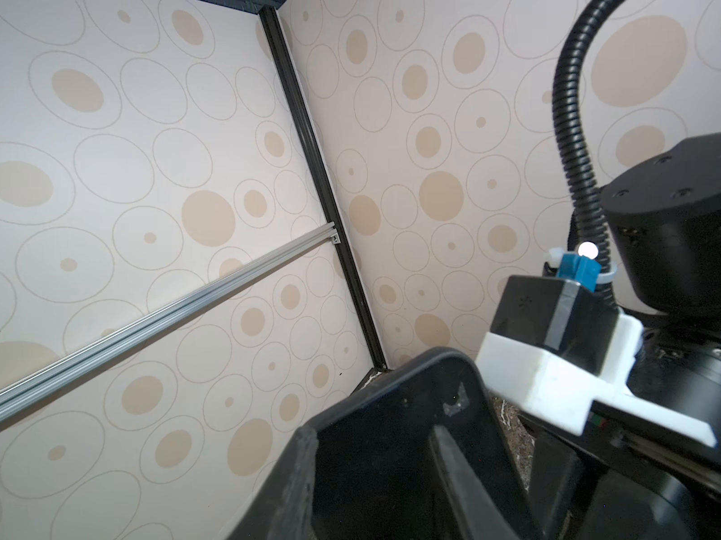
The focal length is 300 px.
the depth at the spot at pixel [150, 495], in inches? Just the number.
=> 20.6
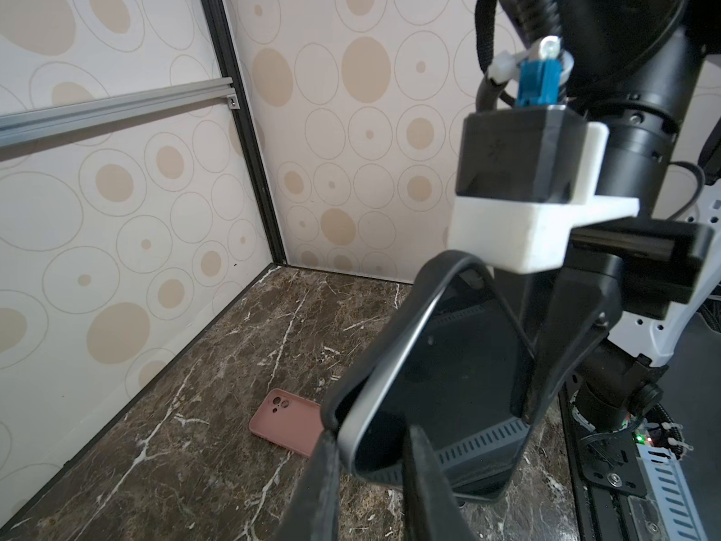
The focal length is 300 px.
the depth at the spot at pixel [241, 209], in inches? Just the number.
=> 31.7
